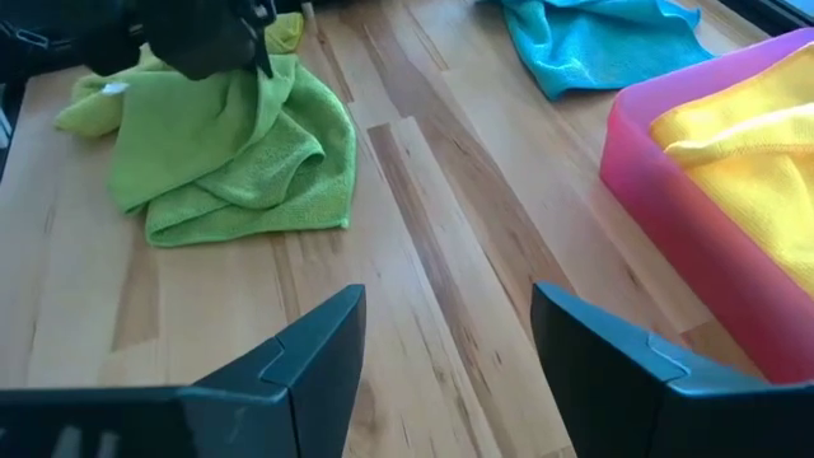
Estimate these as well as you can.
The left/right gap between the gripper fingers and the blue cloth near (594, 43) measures 16.9 cm to the right.
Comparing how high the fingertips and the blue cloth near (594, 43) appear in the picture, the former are lower.
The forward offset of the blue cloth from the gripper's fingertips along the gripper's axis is 34.3 cm.
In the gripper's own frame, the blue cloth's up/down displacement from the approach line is 8.6 cm up.
